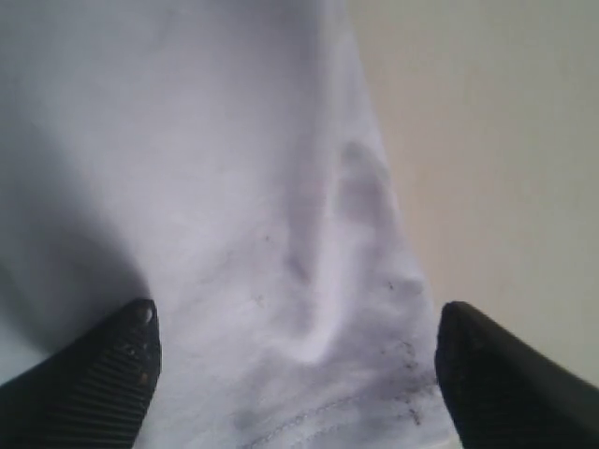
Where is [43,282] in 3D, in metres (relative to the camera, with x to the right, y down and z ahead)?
(-0.061, 0.018, 0.112)

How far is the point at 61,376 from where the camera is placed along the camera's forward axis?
3.13 inches

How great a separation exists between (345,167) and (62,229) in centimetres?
8.0

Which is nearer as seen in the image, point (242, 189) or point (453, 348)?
point (453, 348)

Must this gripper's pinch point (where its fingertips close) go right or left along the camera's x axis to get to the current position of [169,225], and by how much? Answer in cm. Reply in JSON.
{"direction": "left", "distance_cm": 3.4}

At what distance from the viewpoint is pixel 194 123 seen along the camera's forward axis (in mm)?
121

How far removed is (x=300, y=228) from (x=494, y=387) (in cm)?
6.9

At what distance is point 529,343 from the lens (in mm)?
200

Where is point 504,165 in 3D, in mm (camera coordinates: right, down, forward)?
(77, -16, 173)

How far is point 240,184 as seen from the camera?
130 millimetres

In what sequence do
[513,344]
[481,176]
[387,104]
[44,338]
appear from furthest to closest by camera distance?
[481,176] → [387,104] → [44,338] → [513,344]

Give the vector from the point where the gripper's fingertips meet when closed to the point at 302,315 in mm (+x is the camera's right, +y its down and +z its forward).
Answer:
(2, 3, 26)

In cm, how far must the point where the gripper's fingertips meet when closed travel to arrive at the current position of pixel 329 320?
3.3

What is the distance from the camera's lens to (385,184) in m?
0.151

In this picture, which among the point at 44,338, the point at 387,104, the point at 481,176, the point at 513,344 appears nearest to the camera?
the point at 513,344

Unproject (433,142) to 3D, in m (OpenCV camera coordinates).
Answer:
(0.046, -0.022, 0.156)

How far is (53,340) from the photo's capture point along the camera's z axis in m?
0.117

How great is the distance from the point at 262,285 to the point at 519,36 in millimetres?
125

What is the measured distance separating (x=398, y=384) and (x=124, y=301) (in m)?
0.103

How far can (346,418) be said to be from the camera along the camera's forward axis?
16.1cm

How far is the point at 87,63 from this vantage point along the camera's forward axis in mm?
108

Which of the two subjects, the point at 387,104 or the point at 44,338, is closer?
the point at 44,338

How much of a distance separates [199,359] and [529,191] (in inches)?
5.41

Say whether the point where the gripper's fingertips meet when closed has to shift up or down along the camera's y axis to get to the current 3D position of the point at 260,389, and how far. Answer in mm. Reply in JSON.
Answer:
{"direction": "down", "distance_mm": 25}

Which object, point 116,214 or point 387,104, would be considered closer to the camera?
point 116,214

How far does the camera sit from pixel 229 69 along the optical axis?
122 millimetres

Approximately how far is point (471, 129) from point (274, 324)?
0.095 metres
